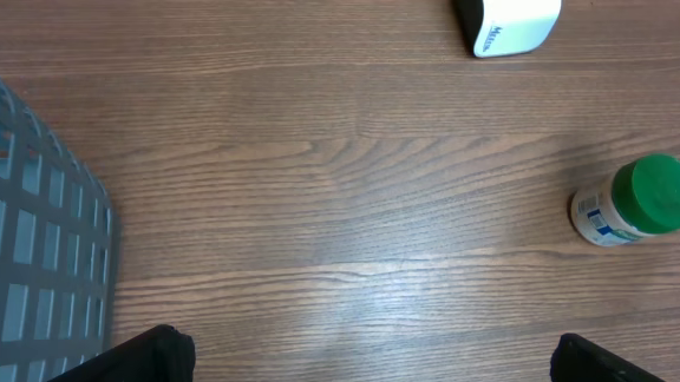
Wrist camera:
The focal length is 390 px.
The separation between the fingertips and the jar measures 31.2 cm.
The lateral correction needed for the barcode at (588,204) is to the right.
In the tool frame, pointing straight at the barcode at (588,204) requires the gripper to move down.
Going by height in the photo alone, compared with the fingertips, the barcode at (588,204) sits higher.
